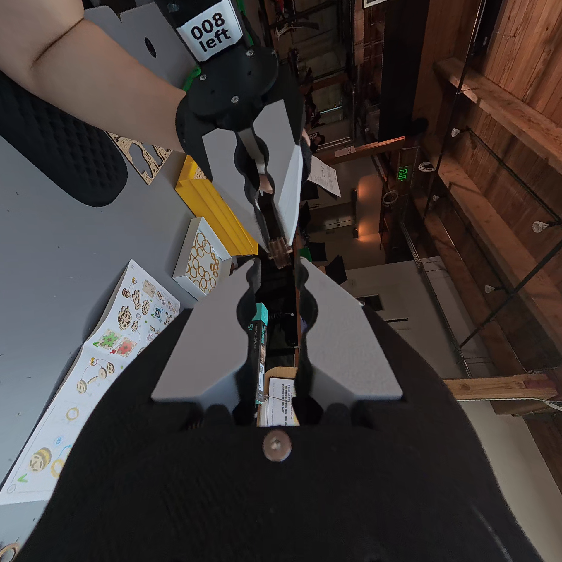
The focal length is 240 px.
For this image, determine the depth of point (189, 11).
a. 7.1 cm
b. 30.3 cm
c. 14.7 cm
c
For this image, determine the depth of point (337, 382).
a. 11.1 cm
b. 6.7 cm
b
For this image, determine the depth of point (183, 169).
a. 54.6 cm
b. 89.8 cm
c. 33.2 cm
a
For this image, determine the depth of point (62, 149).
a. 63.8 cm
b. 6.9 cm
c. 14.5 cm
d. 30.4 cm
d
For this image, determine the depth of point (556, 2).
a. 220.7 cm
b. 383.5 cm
a
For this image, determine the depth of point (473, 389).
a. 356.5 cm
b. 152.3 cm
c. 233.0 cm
c
